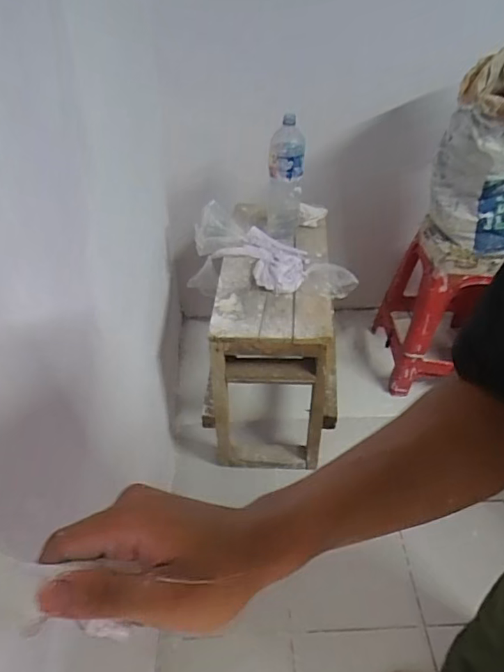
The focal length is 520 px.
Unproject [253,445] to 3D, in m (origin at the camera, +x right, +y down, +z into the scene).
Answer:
(0.003, 0.298, 1.413)

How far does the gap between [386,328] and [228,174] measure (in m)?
0.820

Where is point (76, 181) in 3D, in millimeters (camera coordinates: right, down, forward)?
(-396, -350, 1174)

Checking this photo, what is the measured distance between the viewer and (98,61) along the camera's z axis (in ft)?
2.409

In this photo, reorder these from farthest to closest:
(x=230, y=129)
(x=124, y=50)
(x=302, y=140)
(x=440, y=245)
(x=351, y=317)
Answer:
1. (x=351, y=317)
2. (x=440, y=245)
3. (x=302, y=140)
4. (x=230, y=129)
5. (x=124, y=50)

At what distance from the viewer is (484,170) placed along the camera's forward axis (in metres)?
1.257

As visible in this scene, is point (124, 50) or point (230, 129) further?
point (230, 129)

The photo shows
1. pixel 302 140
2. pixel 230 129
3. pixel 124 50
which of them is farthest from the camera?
pixel 302 140

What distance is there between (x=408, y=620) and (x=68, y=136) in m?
1.233

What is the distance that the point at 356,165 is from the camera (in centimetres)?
138.9

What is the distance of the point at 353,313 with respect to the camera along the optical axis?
1809 millimetres

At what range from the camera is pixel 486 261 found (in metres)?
1.347

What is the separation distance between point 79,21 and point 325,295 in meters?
0.738

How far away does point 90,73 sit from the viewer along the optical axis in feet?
2.543

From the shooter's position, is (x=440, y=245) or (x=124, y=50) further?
(x=440, y=245)

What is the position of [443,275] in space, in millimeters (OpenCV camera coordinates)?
(505, -159, 1372)

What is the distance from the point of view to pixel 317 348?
1137 mm

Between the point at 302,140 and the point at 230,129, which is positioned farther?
the point at 302,140

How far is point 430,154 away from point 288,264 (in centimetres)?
62.7

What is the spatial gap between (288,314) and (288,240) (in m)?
0.305

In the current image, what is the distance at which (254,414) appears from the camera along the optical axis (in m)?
1.528

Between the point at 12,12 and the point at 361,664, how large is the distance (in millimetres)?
1287

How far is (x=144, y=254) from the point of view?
5.008 feet
